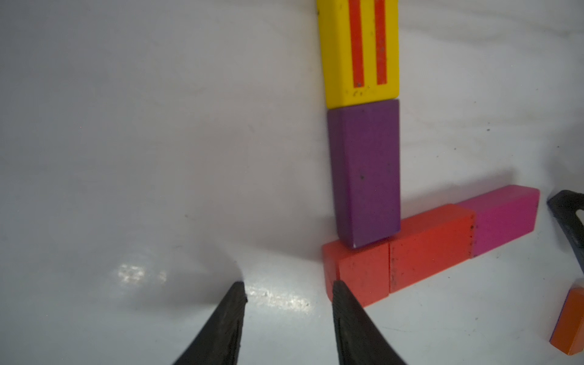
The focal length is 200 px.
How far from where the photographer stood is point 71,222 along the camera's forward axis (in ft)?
0.235

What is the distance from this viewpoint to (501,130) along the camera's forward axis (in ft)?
0.425

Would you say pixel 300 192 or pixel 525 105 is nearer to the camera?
pixel 300 192

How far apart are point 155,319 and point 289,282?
60 mm

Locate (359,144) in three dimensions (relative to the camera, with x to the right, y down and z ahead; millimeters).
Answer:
(29, -13, 84)

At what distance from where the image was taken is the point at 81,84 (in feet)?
0.215

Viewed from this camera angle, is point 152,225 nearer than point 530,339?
Yes

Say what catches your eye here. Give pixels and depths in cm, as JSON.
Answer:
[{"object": "red block", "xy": [429, 249], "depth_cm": 10.7}]

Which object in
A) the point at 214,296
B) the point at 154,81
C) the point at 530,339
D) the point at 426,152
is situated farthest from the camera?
the point at 530,339

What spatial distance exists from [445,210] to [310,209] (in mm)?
85

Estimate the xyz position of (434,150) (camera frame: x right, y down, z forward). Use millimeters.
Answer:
(82, -14, 115)

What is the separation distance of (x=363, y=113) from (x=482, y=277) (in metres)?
0.166

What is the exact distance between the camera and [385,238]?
102 millimetres

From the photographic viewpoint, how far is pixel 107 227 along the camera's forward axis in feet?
0.247

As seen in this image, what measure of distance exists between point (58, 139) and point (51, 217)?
2.5cm

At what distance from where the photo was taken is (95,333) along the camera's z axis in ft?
0.266

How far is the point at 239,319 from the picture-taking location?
0.086 m

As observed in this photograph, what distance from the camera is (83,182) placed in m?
0.071
